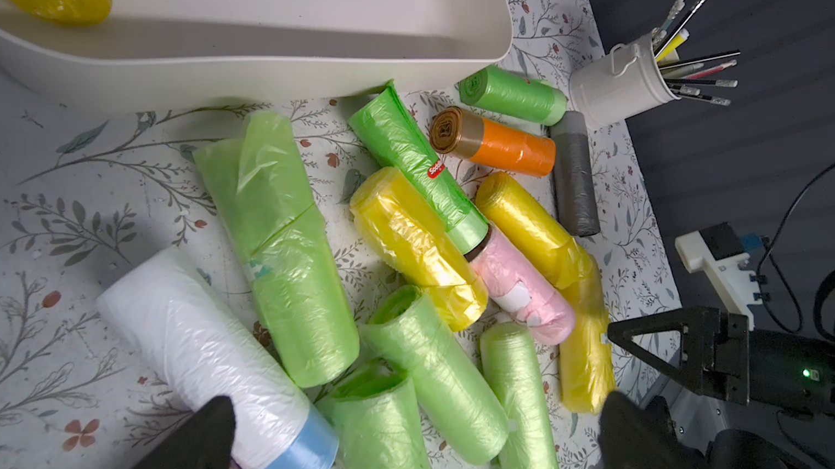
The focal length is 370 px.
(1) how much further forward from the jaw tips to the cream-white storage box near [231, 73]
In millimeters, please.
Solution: about 146 millimeters
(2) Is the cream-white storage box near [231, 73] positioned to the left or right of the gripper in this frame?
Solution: left
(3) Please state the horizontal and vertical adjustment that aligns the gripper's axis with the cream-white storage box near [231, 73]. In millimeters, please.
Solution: left: 99 millimeters and up: 57 millimeters
